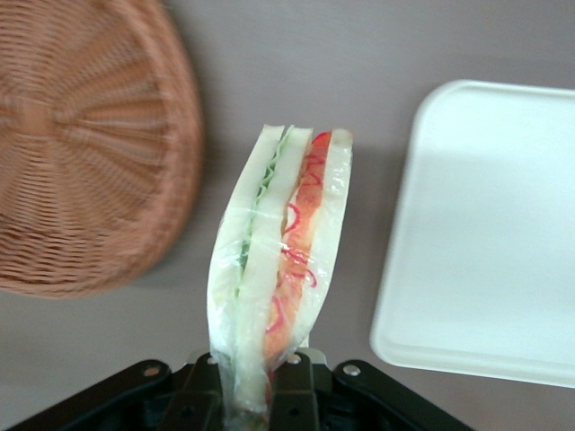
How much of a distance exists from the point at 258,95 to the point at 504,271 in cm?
26.4

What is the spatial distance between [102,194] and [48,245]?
76 mm

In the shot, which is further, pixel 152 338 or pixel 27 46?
pixel 152 338

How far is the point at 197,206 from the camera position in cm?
31.3

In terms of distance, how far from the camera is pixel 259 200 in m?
0.12

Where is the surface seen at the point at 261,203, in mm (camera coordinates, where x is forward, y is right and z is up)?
(124, -10, 6)

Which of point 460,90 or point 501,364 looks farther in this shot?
point 501,364

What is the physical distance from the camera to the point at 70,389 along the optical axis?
0.40 meters

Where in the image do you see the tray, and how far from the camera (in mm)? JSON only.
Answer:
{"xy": [485, 225], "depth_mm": 298}

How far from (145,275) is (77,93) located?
17.1cm

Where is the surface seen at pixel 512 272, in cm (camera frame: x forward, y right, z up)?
(31.0, 19.9, -4.7)

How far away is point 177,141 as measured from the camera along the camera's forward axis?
239mm

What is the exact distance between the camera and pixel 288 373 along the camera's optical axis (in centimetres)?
10.8

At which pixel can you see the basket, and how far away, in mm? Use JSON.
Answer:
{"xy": [82, 153], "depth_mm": 293}

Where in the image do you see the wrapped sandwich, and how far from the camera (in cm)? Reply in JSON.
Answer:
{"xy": [280, 260], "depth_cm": 11.4}

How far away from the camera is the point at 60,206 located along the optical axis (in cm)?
31.1

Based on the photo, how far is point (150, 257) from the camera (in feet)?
0.90

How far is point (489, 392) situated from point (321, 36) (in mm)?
378

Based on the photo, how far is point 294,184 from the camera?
12.8 cm
